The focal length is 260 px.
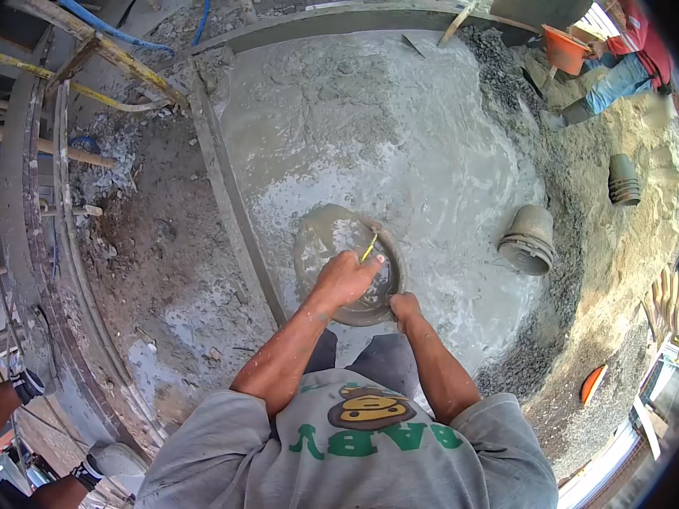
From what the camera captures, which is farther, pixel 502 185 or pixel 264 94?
pixel 502 185

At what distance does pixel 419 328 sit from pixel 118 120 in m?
1.760

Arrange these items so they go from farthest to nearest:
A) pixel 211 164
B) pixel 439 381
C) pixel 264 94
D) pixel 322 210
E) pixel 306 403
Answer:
pixel 264 94, pixel 211 164, pixel 322 210, pixel 439 381, pixel 306 403

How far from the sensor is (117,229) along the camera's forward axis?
1.086 metres

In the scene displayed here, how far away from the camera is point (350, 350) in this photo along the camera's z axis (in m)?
1.061

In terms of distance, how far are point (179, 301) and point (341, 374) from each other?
3.561 feet

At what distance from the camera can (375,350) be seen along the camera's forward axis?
73.3 centimetres

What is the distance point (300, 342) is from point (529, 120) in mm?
1418

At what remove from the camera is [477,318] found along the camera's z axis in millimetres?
1106

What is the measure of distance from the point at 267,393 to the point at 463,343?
1.096 meters

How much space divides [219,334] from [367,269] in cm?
115.4

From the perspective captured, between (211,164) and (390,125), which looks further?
(390,125)

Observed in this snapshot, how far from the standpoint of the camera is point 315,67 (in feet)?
2.973

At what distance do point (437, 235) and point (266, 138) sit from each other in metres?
0.815

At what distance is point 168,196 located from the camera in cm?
113.4

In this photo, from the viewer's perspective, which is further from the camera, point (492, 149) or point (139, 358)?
point (139, 358)

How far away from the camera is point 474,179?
1027 mm

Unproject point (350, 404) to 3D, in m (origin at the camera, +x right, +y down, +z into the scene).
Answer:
(0.017, 0.191, 0.295)

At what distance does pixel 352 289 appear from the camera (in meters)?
0.347

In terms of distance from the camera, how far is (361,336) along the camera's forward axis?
1.082 m

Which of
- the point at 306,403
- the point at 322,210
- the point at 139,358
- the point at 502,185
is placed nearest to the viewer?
the point at 306,403

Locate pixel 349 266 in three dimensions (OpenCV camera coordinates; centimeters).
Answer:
(1.4, 1.6, 36.1)

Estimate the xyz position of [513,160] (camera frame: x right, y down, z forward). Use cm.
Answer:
(84.5, -44.5, 99.9)
